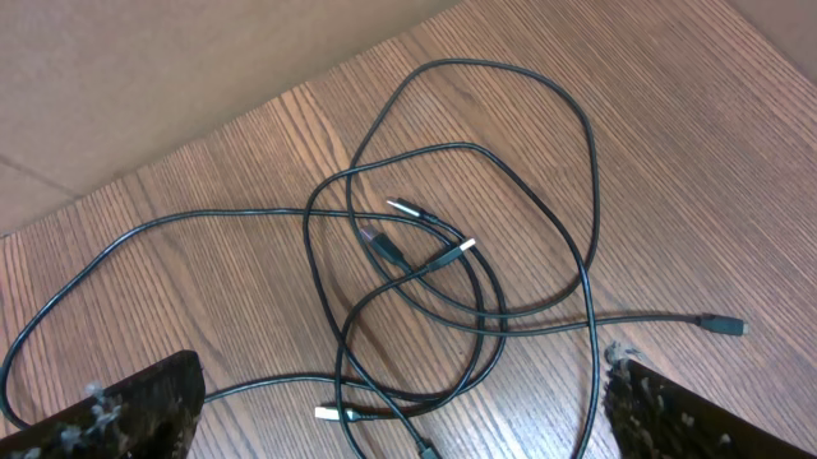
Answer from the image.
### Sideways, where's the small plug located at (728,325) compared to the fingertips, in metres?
right 0.234 m

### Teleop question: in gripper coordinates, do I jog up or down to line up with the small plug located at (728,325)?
down

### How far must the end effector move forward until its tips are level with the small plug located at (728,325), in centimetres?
17.0 cm

